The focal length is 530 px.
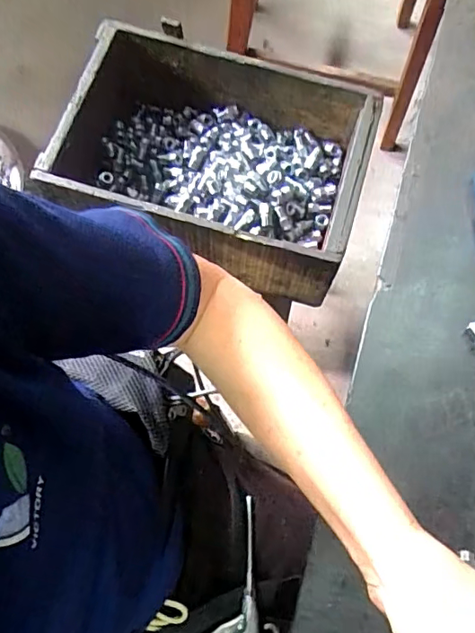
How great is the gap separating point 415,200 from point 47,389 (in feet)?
1.32

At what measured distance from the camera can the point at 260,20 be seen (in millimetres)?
1337

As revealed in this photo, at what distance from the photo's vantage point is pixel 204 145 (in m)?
0.69

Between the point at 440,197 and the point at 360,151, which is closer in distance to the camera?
the point at 440,197

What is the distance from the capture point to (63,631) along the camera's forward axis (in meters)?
0.29

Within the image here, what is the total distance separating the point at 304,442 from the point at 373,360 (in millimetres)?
188

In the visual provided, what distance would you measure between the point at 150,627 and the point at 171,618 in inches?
0.77

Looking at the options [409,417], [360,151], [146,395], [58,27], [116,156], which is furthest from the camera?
[58,27]

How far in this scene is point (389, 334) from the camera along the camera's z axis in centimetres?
47.5

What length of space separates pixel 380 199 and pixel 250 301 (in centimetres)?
98.3

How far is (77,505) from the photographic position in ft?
0.99

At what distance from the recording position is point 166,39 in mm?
655

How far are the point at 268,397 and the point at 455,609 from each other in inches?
5.70

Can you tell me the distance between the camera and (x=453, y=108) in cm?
54.0

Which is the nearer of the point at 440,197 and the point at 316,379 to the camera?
the point at 316,379

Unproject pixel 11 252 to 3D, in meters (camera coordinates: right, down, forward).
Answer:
(-0.096, -0.027, 0.228)

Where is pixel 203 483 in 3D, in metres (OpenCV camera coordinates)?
(-0.035, 0.171, 0.541)

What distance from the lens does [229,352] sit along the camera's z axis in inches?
13.09

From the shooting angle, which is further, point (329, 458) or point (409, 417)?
point (409, 417)

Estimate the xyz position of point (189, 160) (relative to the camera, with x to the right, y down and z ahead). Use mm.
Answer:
(-62, -202, 688)

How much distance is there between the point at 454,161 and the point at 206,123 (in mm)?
337

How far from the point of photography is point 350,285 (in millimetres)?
1114

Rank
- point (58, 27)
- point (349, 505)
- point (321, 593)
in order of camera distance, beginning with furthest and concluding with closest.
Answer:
point (58, 27) > point (321, 593) > point (349, 505)
